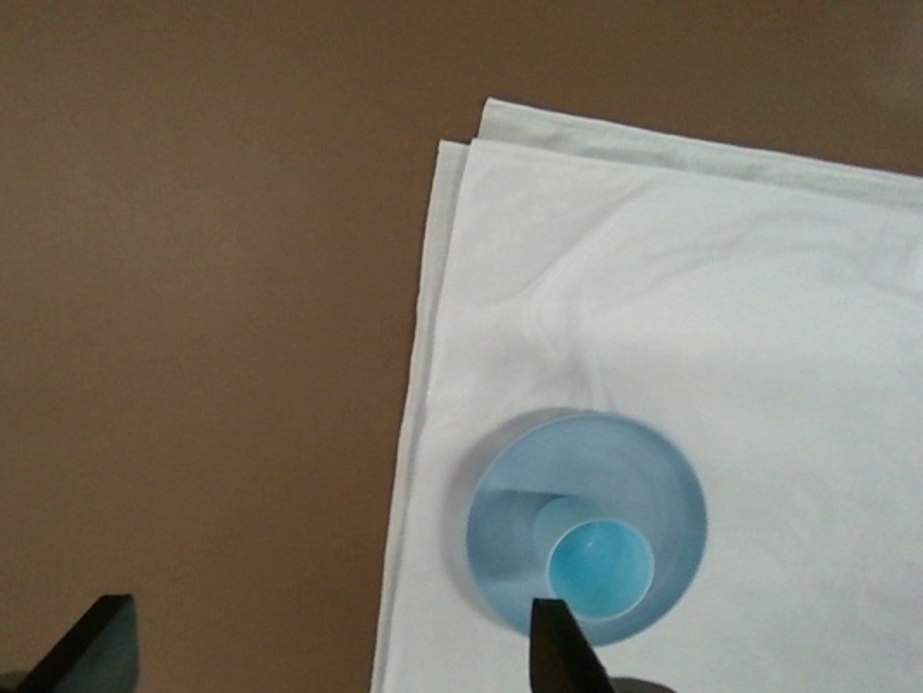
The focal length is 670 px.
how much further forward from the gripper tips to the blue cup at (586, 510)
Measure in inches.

14.2

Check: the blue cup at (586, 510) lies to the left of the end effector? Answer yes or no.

no

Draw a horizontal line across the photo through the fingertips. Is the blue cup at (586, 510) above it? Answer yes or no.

yes

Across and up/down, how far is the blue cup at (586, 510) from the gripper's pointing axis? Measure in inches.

right 7.0 / down 2.7

